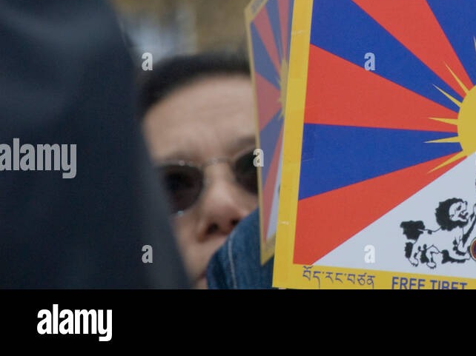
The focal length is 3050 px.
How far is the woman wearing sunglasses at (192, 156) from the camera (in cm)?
165.6
